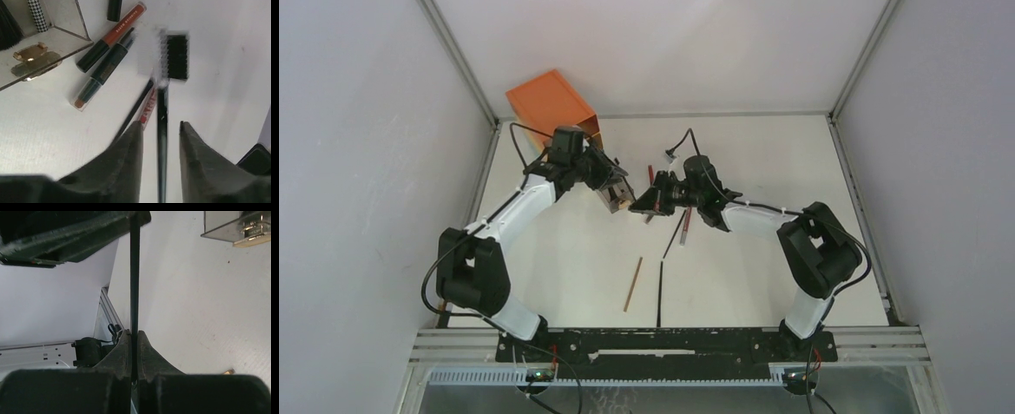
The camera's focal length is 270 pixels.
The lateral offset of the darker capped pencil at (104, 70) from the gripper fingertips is 6.2 cm left.
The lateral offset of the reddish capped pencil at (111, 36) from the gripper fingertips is 5.3 cm left.
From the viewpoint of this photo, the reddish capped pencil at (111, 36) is 29.5 cm away.
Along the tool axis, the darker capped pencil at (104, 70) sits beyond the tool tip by 12.8 cm.
